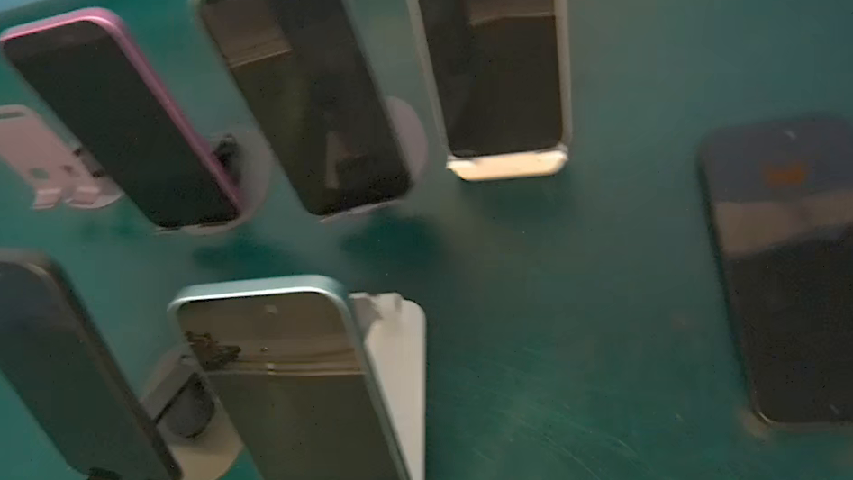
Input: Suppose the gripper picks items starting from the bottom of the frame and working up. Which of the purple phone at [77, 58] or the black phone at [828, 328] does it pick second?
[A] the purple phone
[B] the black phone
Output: [A] the purple phone
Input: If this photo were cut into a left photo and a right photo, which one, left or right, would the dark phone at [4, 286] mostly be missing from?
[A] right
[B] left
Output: [A] right
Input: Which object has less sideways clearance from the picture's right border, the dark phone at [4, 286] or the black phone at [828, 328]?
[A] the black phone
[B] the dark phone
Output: [A] the black phone
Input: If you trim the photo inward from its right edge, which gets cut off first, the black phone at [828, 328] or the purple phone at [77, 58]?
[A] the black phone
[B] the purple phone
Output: [A] the black phone
